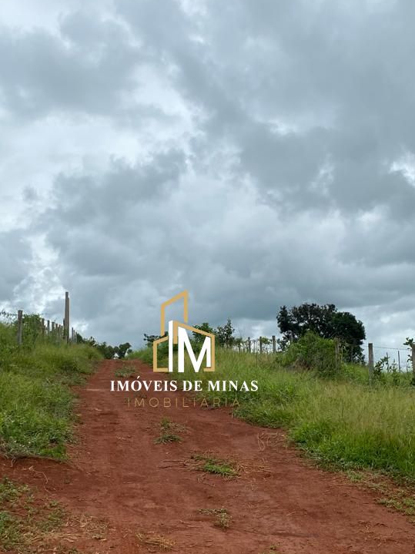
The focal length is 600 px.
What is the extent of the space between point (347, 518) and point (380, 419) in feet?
8.61

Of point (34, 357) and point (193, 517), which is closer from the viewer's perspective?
point (193, 517)

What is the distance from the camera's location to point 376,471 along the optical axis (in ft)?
22.3

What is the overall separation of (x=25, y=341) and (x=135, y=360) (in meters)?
8.75

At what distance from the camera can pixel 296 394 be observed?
11082 mm

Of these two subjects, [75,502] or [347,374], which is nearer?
[75,502]

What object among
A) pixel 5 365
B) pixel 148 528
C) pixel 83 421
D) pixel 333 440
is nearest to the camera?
pixel 148 528

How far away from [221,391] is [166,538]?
794 centimetres

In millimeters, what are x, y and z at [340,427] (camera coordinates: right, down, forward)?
(1824, 2075, 8097)

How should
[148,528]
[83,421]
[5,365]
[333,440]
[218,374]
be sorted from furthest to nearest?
[218,374], [5,365], [83,421], [333,440], [148,528]

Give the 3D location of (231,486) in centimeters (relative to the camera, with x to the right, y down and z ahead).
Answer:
(26, 229, 633)

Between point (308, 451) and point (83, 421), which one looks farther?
point (83, 421)

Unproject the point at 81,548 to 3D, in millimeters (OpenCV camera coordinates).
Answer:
(-931, 2016, 4214)

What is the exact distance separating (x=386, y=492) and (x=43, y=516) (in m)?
3.49

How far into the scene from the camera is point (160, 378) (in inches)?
651

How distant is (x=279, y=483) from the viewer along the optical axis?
21.2 ft

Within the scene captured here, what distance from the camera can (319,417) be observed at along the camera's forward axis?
344 inches

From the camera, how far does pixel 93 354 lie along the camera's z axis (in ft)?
75.7

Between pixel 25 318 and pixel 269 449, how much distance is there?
1143cm

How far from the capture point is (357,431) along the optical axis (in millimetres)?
7649

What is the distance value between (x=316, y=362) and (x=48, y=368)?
7300mm

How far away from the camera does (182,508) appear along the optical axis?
17.9 ft

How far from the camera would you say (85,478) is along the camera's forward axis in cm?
621
